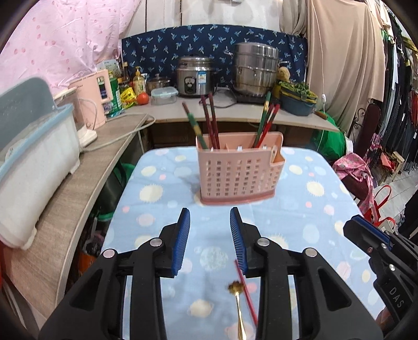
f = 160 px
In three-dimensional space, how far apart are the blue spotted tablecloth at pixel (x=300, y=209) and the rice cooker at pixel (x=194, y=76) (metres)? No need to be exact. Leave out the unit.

0.84

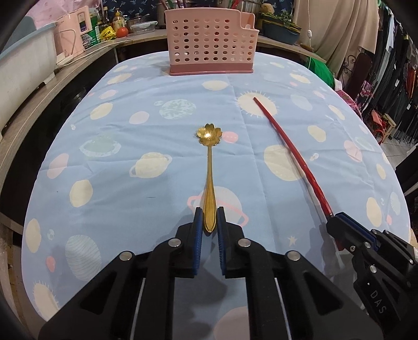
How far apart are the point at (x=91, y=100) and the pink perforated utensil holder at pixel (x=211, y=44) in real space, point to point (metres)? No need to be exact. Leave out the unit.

0.26

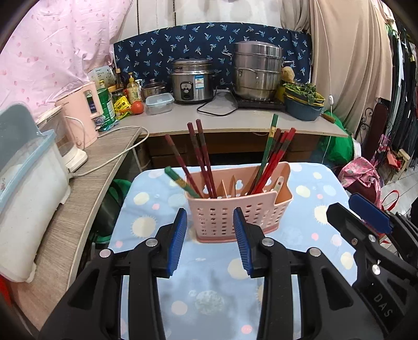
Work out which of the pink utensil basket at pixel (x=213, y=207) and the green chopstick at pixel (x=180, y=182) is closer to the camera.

green chopstick

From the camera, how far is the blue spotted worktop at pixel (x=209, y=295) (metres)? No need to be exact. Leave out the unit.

0.23

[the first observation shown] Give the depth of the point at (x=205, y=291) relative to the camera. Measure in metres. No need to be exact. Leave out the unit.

0.21

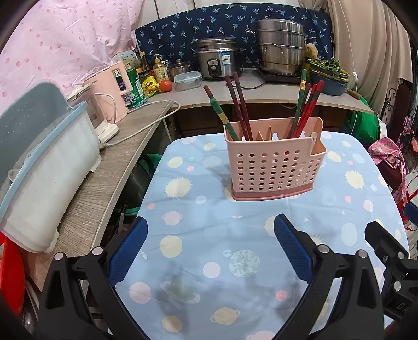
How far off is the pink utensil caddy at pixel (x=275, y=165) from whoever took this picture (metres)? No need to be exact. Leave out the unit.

0.25

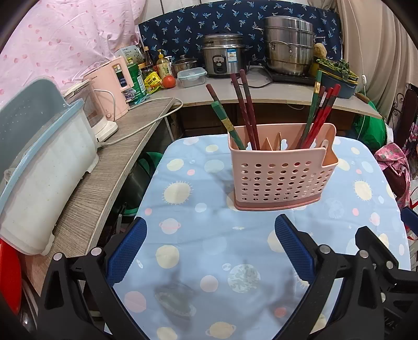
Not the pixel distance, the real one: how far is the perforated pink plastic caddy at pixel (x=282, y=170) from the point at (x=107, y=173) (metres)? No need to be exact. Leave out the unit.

0.38

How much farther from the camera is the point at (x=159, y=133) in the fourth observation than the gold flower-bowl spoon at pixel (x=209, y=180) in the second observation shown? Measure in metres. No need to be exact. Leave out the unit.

0.56

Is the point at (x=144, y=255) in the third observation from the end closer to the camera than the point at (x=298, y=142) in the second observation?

yes

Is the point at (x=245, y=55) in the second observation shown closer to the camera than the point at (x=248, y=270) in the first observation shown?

no

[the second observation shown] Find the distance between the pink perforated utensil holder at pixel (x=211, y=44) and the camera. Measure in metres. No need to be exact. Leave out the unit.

0.24

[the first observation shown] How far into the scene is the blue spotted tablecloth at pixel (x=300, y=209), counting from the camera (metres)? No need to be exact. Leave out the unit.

0.34

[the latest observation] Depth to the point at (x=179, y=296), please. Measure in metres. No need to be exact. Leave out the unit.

0.20

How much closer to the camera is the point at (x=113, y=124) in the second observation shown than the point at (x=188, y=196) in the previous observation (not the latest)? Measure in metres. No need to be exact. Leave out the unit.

0.16

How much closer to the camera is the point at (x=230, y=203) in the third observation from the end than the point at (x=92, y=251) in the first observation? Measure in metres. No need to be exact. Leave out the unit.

0.19

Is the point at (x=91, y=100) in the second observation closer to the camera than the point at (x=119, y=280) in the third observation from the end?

no

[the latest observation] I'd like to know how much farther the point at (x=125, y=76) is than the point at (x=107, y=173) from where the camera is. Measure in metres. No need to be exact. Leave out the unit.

0.16

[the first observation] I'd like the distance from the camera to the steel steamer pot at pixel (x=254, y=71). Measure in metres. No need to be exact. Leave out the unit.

0.72

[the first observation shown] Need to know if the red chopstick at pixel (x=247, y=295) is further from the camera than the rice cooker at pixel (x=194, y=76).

no

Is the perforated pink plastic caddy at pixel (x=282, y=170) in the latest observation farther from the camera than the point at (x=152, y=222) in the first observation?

no

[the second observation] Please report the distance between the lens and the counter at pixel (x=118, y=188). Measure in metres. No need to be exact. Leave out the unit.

0.14

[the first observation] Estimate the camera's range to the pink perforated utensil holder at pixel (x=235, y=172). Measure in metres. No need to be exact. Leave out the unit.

0.31

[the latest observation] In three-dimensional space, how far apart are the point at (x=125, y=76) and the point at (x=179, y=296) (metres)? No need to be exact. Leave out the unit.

0.72

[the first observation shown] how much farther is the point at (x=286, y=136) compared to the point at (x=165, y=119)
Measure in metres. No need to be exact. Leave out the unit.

0.20

